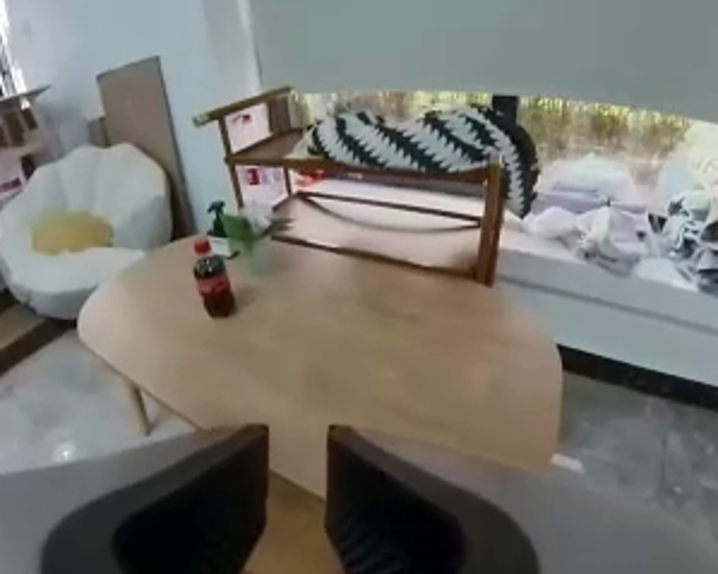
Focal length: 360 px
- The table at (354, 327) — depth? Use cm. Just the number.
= 66.1
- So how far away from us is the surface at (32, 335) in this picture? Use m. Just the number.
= 1.169
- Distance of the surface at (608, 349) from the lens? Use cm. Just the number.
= 100.3
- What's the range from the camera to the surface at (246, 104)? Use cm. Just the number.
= 90.0
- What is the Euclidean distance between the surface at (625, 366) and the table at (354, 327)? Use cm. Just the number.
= 91.2
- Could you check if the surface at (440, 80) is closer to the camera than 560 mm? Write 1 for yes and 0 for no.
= 0
